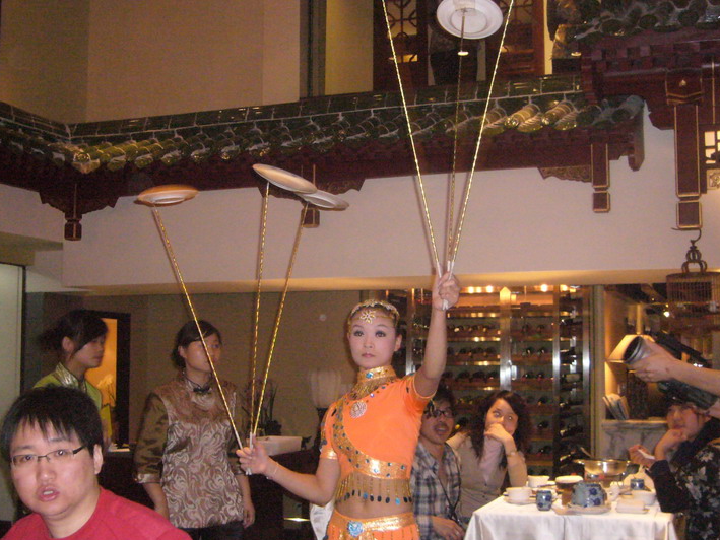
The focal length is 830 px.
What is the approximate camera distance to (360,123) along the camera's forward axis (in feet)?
16.5

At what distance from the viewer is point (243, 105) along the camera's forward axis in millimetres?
6511

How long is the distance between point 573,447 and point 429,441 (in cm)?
303

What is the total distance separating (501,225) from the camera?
16.3ft

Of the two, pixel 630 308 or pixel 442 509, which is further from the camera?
pixel 630 308

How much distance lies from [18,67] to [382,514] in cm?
520

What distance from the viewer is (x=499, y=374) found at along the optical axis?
22.3 ft

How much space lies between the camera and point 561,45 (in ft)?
14.7

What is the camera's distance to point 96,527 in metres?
1.61

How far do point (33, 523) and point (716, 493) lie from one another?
258cm

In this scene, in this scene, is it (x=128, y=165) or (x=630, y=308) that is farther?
(x=630, y=308)

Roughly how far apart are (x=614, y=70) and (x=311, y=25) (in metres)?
2.91

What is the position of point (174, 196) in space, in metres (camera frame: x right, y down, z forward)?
(-0.68, -0.27, 3.04)

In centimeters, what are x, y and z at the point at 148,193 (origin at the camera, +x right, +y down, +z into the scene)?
(-78, -28, 306)

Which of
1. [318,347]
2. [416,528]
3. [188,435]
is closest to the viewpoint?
[416,528]

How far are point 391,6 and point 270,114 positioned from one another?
2276 mm

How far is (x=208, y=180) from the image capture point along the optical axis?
18.4ft

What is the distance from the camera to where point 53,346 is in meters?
3.66

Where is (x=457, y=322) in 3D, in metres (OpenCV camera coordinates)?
(0.83, 0.44, 6.97)

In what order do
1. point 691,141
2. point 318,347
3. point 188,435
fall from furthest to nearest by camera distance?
point 318,347 > point 691,141 > point 188,435

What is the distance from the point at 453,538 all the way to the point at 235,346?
3427 mm

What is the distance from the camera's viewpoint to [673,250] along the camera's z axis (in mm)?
4582

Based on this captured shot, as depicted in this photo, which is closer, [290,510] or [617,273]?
[617,273]
